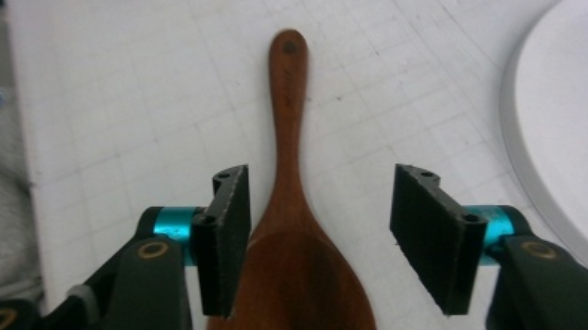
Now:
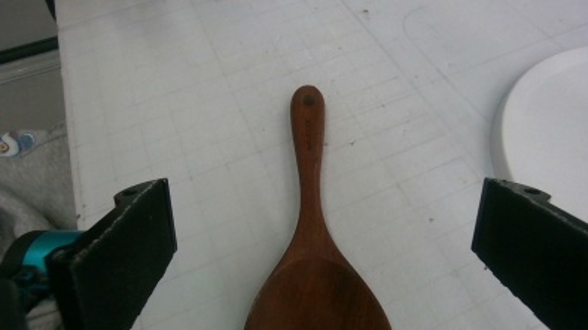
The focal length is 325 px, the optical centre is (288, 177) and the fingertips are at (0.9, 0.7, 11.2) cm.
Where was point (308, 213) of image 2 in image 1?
[284, 181]
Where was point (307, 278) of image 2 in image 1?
[281, 254]
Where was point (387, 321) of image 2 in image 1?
[368, 301]
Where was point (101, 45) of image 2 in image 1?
out of view
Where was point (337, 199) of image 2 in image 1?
[319, 163]
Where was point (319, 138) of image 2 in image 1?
[299, 93]
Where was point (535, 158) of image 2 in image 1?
[551, 114]
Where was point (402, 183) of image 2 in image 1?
[395, 144]
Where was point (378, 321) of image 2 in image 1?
[358, 301]
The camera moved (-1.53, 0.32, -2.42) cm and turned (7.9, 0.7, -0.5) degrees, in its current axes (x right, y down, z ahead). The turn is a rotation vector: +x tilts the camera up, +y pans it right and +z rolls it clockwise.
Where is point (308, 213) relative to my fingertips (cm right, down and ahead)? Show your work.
Match in image 1: (284, 181)
Lens distortion: small
Without the rotation = (284, 181) rotated by (-7.9, -0.7, 0.5) degrees = (280, 226)
Shift in x = 280 - 308 = -28 px
Pixels from centre = 280 - 288 = -8 px
Depth = (focal length * move right - pixels from centre * move ahead) / shift = (325 * (-1.53) - (-8) * (-2.42)) / (-28) = (-497.25 - 19.36) / (-28) = -516.61 / (-28) = 18.5 cm
Right of the camera = (x - centre x) * depth / focal length = (308 - 288) * 18.5 / 325 = 1.1 cm
Down from the camera = (y - centre y) * depth / focal length = (213 - 177) * 18.5 / 325 = 2.0 cm
From the fingertips = (right, down, depth) - fingertips = (1.1, 2.0, 18.5) - (0.9, 0.7, 11.2) = (0.2, 1.3, 7.3) cm
Would the fingertips close on that exact spot? no
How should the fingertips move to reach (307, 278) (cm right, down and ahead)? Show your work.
Match in image 1: (281, 254)
Lens distortion: small
Without the rotation = (281, 254) rotated by (-7.9, -0.7, 0.5) degrees = (276, 303)
Shift in x = 276 - 307 = -31 px
Pixels from centre = 276 - 288 = -12 px
Depth = (focal length * move right - pixels from centre * move ahead) / shift = (325 * (-1.53) - (-12) * (-2.42)) / (-31) = (-497.25 - 29.04) / (-31) = -526.29 / (-31) = 17.0 cm
Right of the camera = (x - centre x) * depth / focal length = (307 - 288) * 17.0 / 325 = 1.0 cm
Down from the camera = (y - centre y) * depth / focal length = (278 - 177) * 17.0 / 325 = 5.3 cm
From the fingertips = (right, down, depth) - fingertips = (1.0, 5.3, 17.0) - (0.9, 0.7, 11.2) = (0.1, 4.6, 5.8) cm
Would the fingertips close on that exact spot? no
